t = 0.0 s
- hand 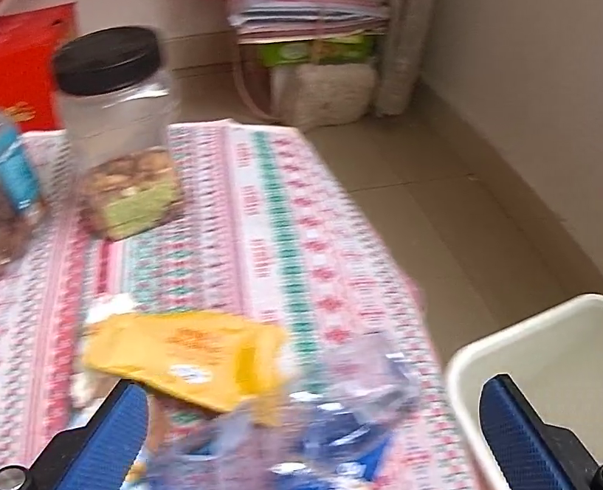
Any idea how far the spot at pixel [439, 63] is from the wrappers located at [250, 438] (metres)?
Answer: 0.956
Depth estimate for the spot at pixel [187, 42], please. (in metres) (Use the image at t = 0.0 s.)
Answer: 1.166
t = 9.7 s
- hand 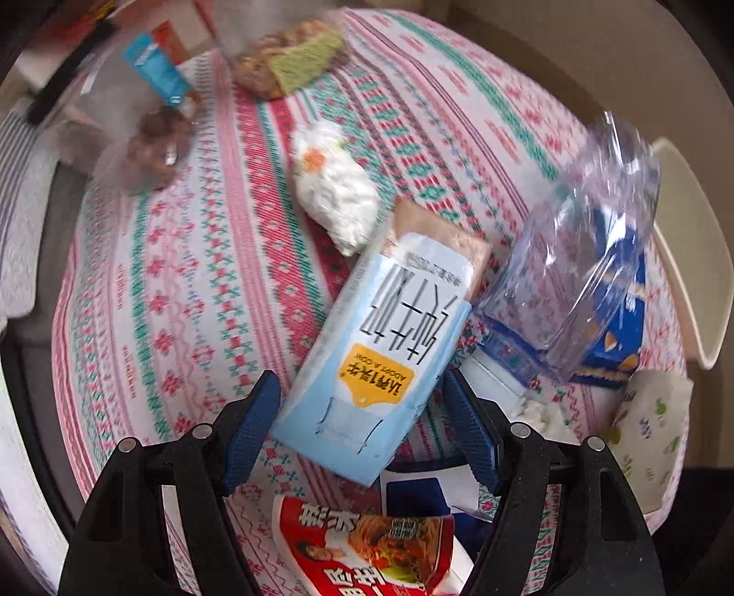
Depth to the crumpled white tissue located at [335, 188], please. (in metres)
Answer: 0.133
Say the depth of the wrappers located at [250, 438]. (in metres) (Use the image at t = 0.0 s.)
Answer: 0.262
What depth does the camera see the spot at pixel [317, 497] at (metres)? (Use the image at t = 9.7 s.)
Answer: 0.131
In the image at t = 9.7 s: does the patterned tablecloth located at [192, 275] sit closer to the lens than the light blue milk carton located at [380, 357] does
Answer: nope
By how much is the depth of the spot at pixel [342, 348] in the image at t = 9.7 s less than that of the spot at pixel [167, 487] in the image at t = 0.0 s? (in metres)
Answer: 0.119
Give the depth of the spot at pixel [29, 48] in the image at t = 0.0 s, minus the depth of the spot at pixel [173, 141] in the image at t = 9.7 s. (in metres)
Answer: 0.545
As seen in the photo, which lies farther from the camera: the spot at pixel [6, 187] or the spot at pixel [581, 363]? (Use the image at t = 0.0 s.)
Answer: spot at pixel [581, 363]
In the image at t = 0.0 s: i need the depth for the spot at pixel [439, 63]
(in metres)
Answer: 0.965
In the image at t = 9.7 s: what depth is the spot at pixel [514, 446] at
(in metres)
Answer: 0.066
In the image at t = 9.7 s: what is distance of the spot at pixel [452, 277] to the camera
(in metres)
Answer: 0.108
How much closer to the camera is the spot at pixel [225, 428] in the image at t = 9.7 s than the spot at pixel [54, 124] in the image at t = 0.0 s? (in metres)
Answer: 0.765
